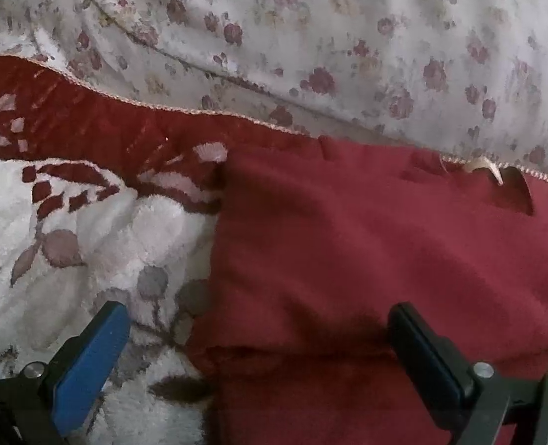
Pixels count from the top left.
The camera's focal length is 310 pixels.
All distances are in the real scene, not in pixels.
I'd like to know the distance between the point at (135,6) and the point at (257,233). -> about 29.8 cm
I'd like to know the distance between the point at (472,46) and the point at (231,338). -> about 31.9 cm
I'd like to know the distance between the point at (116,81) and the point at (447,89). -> about 35.3 cm
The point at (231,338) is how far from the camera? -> about 11.0 cm
